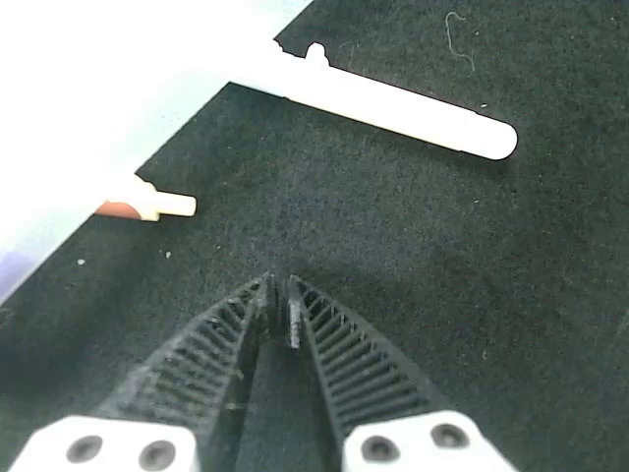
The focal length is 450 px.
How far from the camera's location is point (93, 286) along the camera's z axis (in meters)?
0.130

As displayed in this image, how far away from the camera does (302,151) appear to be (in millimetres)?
139

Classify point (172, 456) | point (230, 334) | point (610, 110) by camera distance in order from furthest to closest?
point (610, 110) → point (230, 334) → point (172, 456)

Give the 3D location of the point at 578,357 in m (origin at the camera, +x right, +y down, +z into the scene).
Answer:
(0.085, 0.040, 0.141)

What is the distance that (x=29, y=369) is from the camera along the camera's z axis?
127 mm

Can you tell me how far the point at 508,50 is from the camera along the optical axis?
147 mm

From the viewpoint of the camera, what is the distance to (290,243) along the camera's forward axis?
136 millimetres

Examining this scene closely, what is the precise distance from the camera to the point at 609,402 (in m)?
0.141

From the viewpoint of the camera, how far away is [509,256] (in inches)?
5.58

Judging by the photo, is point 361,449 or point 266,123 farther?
point 266,123

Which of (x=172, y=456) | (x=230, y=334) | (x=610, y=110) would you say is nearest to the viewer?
(x=172, y=456)

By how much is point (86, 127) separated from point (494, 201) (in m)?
0.126

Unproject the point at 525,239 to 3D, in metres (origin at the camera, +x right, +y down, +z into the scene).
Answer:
(0.069, 0.003, 0.143)

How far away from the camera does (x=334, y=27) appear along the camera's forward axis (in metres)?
0.143

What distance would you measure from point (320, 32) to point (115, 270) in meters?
0.096

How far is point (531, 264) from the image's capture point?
0.466 feet

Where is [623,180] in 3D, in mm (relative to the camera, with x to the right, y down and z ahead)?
(103, -17, 147)

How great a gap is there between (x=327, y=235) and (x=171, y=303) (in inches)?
2.00

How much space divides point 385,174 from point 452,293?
0.140ft

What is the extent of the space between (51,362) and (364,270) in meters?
0.094

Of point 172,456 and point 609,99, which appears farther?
point 609,99

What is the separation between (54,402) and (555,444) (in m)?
0.150

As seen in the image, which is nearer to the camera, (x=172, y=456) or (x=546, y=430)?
(x=172, y=456)
